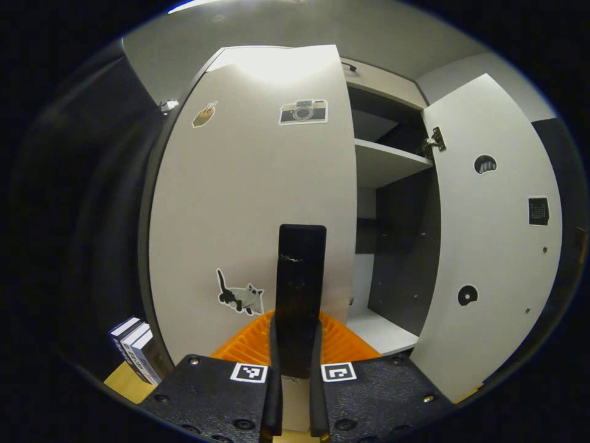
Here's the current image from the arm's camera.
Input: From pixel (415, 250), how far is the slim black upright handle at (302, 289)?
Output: Approx. 0.383 m
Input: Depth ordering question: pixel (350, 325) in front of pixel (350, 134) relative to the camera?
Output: No
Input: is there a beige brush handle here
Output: No
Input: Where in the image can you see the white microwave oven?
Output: Not in the image
